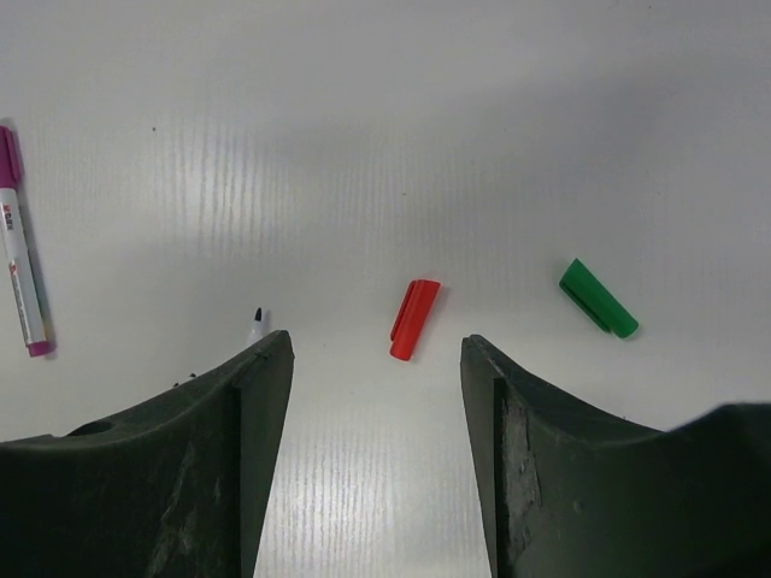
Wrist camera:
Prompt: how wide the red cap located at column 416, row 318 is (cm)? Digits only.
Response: 1.5

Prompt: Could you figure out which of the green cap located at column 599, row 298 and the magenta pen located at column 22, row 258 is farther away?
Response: magenta pen

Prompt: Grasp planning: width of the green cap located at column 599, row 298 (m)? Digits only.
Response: 0.014

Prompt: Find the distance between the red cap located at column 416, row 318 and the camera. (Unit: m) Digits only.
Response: 0.232

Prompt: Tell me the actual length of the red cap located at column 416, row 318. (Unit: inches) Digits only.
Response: 1.6

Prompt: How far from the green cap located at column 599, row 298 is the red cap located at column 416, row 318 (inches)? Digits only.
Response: 3.4

